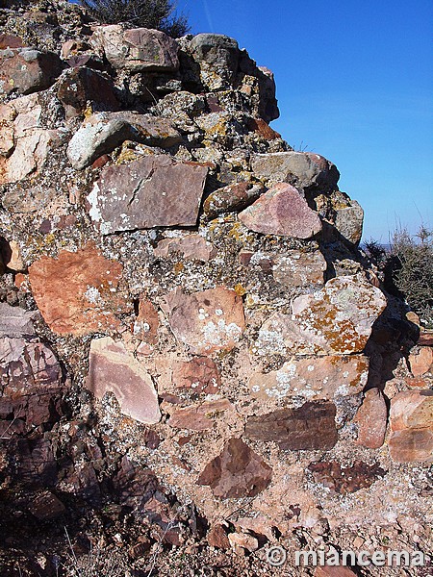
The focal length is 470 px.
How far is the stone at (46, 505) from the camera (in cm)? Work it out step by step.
Opposite edges: (33, 516), (58, 498)
Actual size ≈ 16.4 cm
Size in the image = √((58 − 33)² + (516 − 498)²) = 31 px
Depth = focal length × actual size ÷ size in the image = 470 × 16.4 ÷ 31 = 248.6 cm
